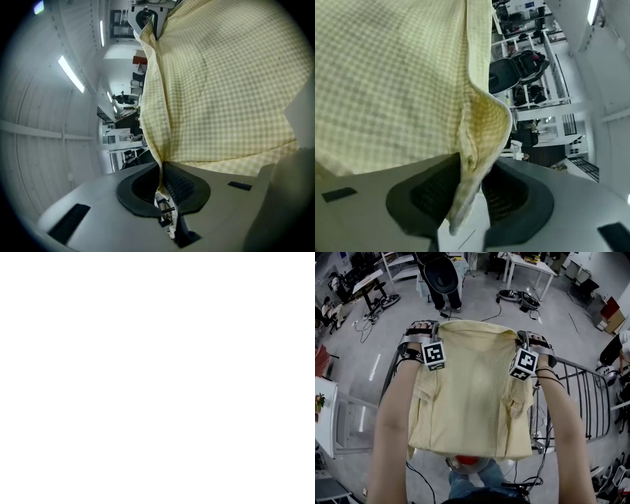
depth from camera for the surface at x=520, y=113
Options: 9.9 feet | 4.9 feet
9.9 feet
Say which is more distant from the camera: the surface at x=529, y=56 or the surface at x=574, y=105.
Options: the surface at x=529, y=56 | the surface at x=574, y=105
the surface at x=574, y=105
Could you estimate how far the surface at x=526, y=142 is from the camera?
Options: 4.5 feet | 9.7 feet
9.7 feet
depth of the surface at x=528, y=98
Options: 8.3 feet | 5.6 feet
8.3 feet
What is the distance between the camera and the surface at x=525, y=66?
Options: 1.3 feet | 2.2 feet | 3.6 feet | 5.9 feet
3.6 feet
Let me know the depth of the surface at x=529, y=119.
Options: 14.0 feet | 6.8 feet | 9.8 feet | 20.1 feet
9.8 feet
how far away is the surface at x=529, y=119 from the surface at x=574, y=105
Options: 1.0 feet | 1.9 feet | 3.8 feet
3.8 feet
